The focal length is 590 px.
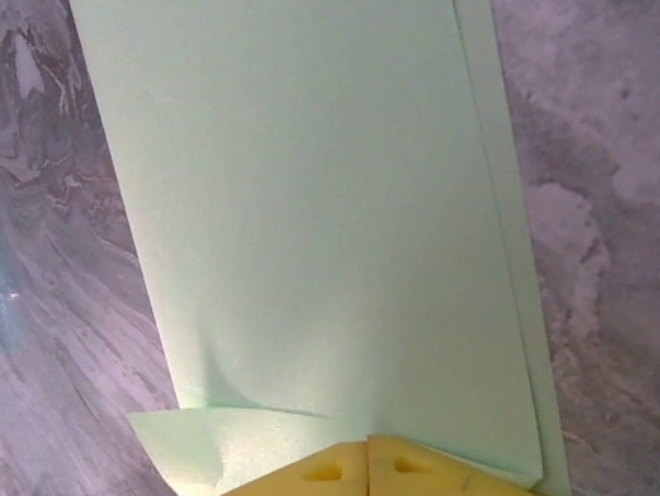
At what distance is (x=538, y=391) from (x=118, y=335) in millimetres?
134

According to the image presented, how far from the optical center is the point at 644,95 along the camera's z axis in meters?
0.053

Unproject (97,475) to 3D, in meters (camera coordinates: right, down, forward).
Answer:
(-0.088, 0.086, 0.227)

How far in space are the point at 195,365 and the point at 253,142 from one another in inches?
2.43

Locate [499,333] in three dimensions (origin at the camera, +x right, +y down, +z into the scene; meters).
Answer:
(0.021, 0.010, 0.071)

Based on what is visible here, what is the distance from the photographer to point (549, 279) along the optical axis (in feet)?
0.212

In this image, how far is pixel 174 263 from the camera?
0.435 ft

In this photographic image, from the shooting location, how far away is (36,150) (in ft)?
0.608

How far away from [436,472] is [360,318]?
24 millimetres

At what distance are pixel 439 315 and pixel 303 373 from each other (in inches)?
1.41

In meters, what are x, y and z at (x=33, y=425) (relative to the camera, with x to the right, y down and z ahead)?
(-0.142, 0.085, 0.289)

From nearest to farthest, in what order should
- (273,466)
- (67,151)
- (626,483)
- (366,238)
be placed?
(626,483), (366,238), (273,466), (67,151)

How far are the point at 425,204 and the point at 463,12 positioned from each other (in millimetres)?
23

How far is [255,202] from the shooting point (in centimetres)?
10.3

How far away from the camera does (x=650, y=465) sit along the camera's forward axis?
0.061 metres

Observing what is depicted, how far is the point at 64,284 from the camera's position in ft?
0.648

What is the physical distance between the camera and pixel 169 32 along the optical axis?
0.111 metres

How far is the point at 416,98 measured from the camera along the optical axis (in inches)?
2.83

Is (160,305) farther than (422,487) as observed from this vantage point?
Yes

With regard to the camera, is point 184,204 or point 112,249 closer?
point 184,204

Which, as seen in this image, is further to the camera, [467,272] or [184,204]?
[184,204]

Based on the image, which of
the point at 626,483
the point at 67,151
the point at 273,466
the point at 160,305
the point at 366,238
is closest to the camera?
the point at 626,483

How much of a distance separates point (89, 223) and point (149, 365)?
1.70 inches
